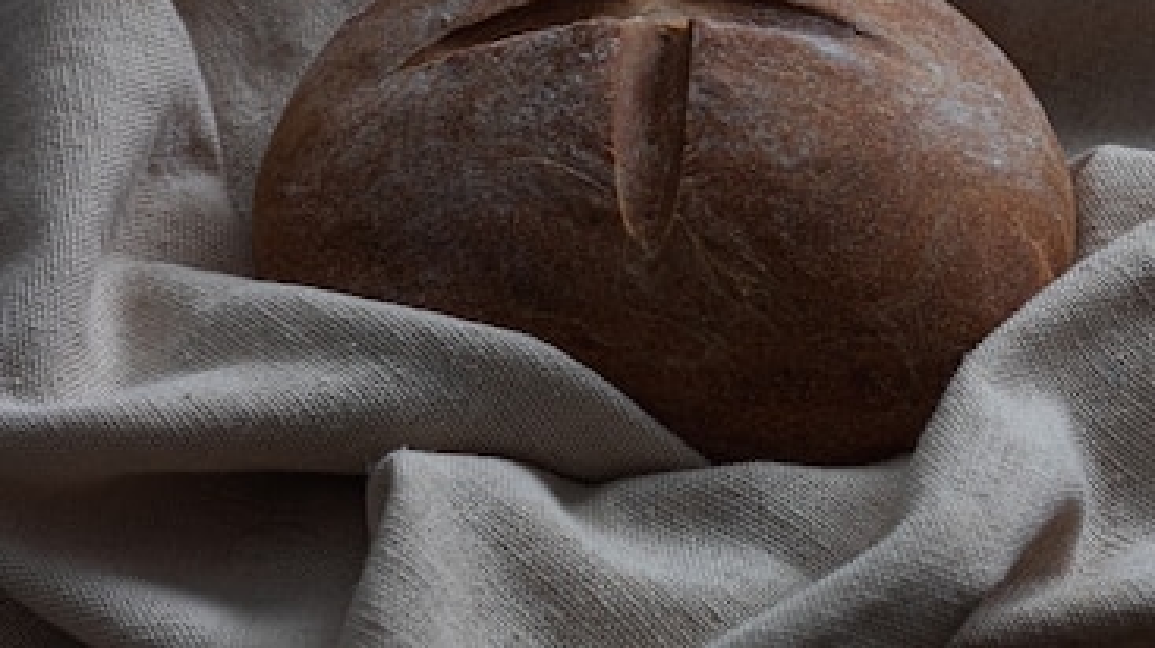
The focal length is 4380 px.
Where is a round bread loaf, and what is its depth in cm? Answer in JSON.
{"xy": [684, 177], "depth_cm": 102.7}
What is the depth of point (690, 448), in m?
1.03
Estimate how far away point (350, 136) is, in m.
1.06
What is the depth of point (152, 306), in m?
1.07
